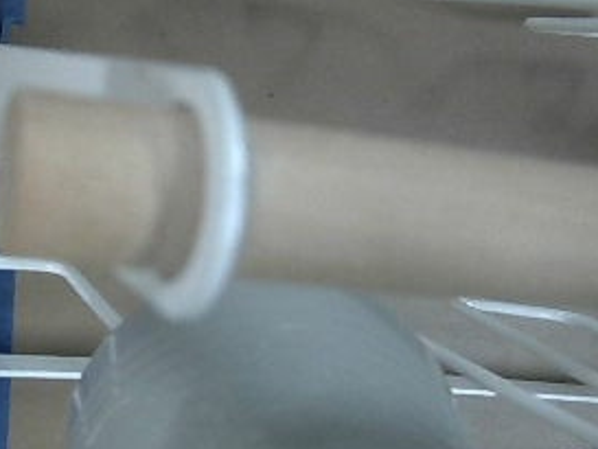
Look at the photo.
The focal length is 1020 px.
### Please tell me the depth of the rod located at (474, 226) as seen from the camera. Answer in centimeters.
8.6

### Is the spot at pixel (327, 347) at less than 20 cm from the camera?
Yes

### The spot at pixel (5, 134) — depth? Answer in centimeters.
7.6

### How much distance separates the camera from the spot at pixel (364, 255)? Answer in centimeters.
8.2

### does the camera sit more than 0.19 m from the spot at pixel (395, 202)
No

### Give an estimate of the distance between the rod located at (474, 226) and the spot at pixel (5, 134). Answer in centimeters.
3.9

